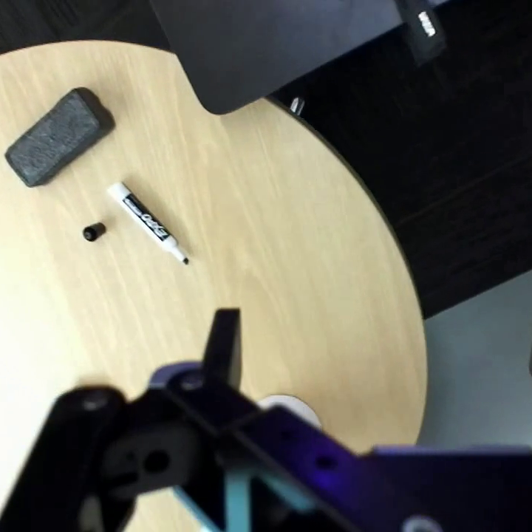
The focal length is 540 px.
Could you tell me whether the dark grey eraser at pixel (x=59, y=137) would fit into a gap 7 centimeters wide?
Yes.
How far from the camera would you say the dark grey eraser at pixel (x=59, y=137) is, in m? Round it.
About 0.59 meters.
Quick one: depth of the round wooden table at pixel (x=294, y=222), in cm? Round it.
About 59 centimeters.
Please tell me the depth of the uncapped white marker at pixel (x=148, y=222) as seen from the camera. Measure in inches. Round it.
About 24 inches.
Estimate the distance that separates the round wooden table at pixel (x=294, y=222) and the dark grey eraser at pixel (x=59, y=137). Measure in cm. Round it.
About 27 centimeters.
